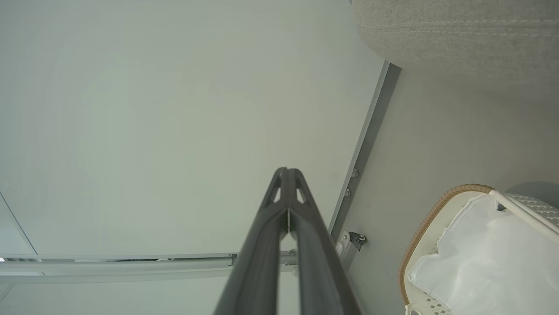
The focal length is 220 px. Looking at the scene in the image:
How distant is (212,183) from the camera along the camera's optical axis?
2.565ft

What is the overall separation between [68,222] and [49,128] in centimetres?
36.9

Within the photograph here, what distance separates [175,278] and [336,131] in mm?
807

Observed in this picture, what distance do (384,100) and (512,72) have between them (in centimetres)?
58.0

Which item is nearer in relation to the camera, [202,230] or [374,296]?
[374,296]

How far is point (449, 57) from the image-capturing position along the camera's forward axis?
0.22 m

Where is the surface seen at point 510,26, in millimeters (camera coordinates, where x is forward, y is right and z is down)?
(144, 156, -89)

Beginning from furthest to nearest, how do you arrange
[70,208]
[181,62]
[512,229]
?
[70,208] > [181,62] > [512,229]

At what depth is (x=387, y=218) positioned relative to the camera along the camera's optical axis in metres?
0.68

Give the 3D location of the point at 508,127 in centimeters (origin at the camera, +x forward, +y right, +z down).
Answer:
(39.1, 42.1, -5.5)

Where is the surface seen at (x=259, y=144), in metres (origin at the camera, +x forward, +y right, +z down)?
(0.736, -0.066, -0.042)

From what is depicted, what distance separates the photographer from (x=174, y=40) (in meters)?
0.58

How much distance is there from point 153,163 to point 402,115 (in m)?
0.80

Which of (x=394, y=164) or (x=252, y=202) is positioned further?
(x=252, y=202)

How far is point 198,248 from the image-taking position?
3.016 ft

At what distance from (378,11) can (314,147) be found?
0.50 m

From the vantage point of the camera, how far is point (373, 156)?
0.79m

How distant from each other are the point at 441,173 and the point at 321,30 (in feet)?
1.55

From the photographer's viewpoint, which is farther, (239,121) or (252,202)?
(252,202)

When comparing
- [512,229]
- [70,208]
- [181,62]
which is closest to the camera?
[512,229]

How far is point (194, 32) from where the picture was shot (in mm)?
578

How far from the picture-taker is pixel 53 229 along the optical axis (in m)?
0.78

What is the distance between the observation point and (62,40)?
0.55m
